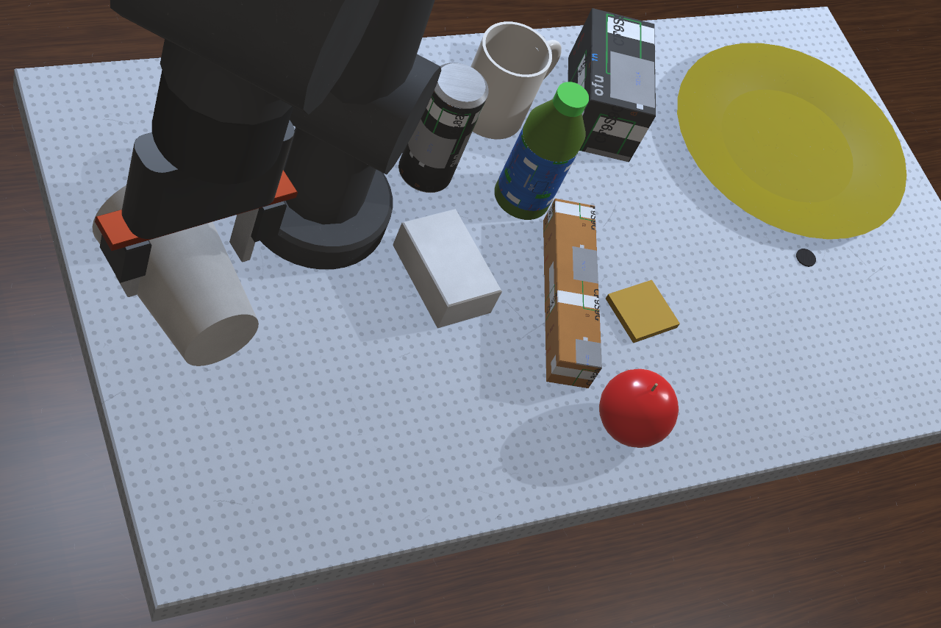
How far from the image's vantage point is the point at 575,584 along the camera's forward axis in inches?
91.35

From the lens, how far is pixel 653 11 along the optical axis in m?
3.068

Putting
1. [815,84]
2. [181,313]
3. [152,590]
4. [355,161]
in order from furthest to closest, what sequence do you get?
1. [815,84]
2. [355,161]
3. [152,590]
4. [181,313]

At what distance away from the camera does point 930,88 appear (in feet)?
10.421

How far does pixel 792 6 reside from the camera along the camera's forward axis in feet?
10.489

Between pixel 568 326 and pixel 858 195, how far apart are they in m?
0.421

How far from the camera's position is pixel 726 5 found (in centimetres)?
314.0

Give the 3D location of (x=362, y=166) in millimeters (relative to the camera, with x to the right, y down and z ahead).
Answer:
(-92, -126, 1316)

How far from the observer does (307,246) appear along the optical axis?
4.460 ft

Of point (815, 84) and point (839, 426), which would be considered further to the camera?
point (815, 84)

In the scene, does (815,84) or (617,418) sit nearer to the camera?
(617,418)

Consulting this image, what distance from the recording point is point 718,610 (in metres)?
2.365

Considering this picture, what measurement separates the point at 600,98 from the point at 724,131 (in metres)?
0.190

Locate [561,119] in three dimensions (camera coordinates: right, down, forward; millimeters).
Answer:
(82, -176, 1388)

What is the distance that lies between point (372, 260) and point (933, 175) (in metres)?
1.922

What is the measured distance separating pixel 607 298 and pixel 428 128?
0.236 metres

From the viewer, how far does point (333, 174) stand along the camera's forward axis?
131.7cm

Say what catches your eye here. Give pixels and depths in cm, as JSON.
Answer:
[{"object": "can", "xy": [444, 129], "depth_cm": 139.2}, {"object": "block", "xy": [446, 268], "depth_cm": 138.2}]
